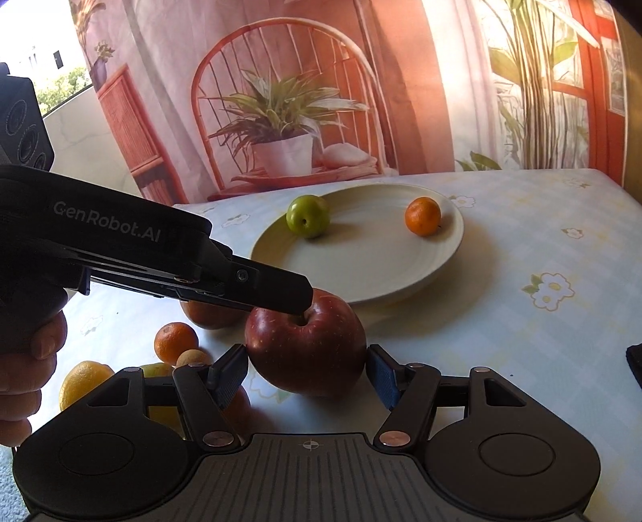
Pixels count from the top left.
A person stands in front of the camera, facing it. Which of their hands, right or left, is farther from the small orange at (422, 216)?
Answer: right
Would cropping away the right half of the photo leave the lemon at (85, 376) in it?
Answer: yes
If the lemon and the green apple at (308, 213) were towed in a line straight toward the camera, would the green apple at (308, 213) be in front?
Answer: no
If this were one lens of a stereo pair, which would show the smaller disparity between left and right images: the green apple at (308, 213) or the lemon?
Answer: the green apple
Quick one: tapping the green apple at (308, 213) to move it nearer the lemon. right or left side, as seen in the image?
Answer: right
Which of the green apple at (308, 213) or the small orange at (422, 216) would a right-to-left scan of the image pass over first?
Answer: the small orange
